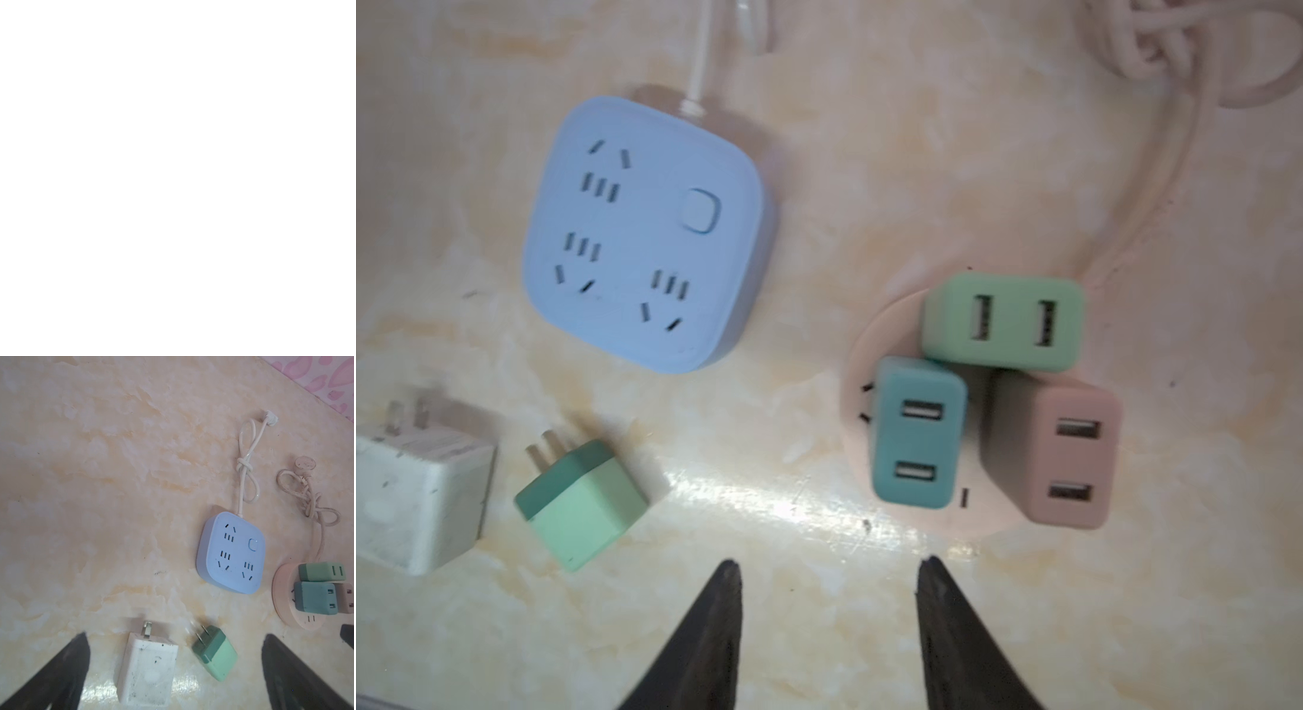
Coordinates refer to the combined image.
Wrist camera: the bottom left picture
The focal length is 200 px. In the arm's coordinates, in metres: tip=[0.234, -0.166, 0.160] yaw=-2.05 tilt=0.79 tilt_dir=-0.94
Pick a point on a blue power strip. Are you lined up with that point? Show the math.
Blue power strip: pixel (231, 552)
Going straight down, the gripper lands at: (116, 608)
Gap right in the picture ≈ 0.144 m
Gap up in the picture ≈ 0.065 m
Picture right, in the arm's axes = (cos(yaw), sin(yaw)) = (cos(-2.05), sin(-2.05)) = (-0.461, -0.887)
Picture up, in the arm's axes = (-sin(yaw), cos(yaw)) = (0.887, -0.461)
Move = gap right × picture right + gap up × picture up = 0.144 × (-0.461, -0.887) + 0.065 × (0.887, -0.461) = (-0.009, -0.158) m
Goal = tip + move = (0.234, -0.166) + (-0.009, -0.158) = (0.225, -0.324) m
Distance to move = √((-0.009)² + (-0.158)²) = 0.158 m
Lined up (within 0.02 m)? 0.158 ≥ 0.02, so no
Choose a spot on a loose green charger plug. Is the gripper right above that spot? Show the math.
Loose green charger plug: pixel (215, 657)
Going straight down, the gripper lands at: (116, 608)
Gap right in the picture ≈ 0.116 m
Gap up in the picture ≈ -0.057 m
Picture right, in the arm's axes = (cos(yaw), sin(yaw)) = (cos(-2.05), sin(-2.05)) = (-0.461, -0.887)
Picture up, in the arm's axes = (-sin(yaw), cos(yaw)) = (0.887, -0.461)
Move = gap right × picture right + gap up × picture up = 0.116 × (-0.461, -0.887) + (-0.057) × (0.887, -0.461) = (-0.104, -0.077) m
Goal = tip + move = (0.234, -0.166) + (-0.104, -0.077) = (0.130, -0.243) m
Distance to move = √((-0.104)² + (-0.077)²) = 0.129 m
Lined up (within 0.02 m)? 0.129 ≥ 0.02, so no
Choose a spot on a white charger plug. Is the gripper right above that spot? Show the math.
White charger plug: pixel (147, 669)
Going straight down, the gripper lands at: (116, 608)
Gap right in the picture ≈ 0.029 m
Gap up in the picture ≈ -0.054 m
Picture right, in the arm's axes = (cos(yaw), sin(yaw)) = (cos(-2.05), sin(-2.05)) = (-0.461, -0.887)
Picture up, in the arm's axes = (-sin(yaw), cos(yaw)) = (0.887, -0.461)
Move = gap right × picture right + gap up × picture up = 0.029 × (-0.461, -0.887) + (-0.054) × (0.887, -0.461) = (-0.061, -0.001) m
Goal = tip + move = (0.234, -0.166) + (-0.061, -0.001) = (0.173, -0.167) m
Distance to move = √((-0.061)² + (-0.001)²) = 0.061 m
Lined up (within 0.02 m)? 0.061 ≥ 0.02, so no
